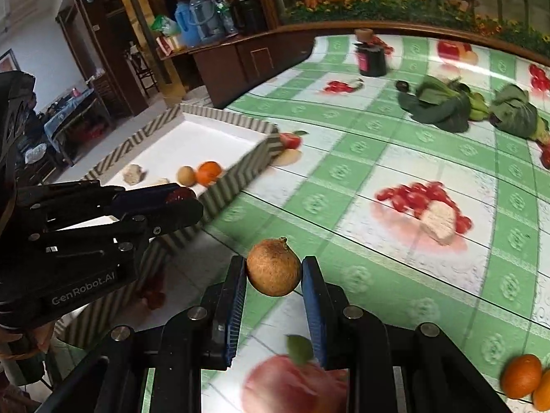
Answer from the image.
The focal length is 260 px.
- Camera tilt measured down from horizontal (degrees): 46 deg
